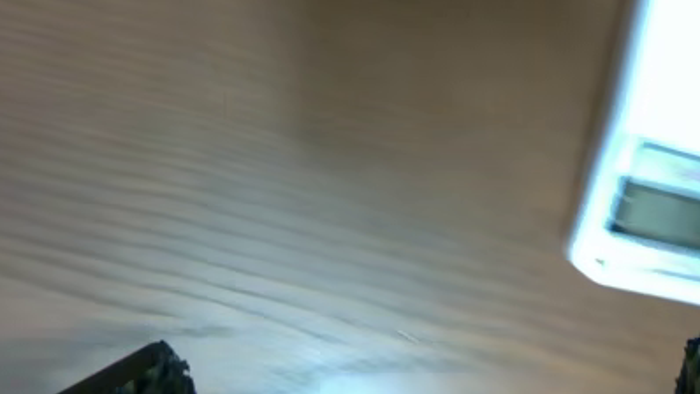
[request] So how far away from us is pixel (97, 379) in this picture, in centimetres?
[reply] The camera is 8.9 centimetres from pixel (97, 379).
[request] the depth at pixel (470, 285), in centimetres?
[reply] It's roughly 24.2 centimetres from the lens.
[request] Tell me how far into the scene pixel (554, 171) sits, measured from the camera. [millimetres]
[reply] It's about 236 millimetres away.
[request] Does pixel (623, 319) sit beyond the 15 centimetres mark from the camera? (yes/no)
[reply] Yes
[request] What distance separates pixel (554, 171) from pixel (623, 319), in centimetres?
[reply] 7.6 centimetres
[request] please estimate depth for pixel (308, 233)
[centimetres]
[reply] Around 23.8 centimetres.
